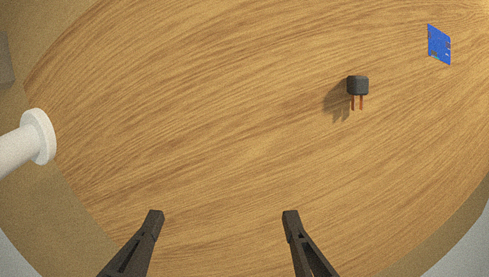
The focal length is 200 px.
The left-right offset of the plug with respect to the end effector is 5.5 inches to the right.
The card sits 15.9 inches from the gripper's fingertips.
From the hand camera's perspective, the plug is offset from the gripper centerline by 2.0 inches up.
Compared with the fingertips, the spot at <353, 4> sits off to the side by 5.8 inches to the right.
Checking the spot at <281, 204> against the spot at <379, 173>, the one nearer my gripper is the spot at <281, 204>.
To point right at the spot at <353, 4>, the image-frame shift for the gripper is up.
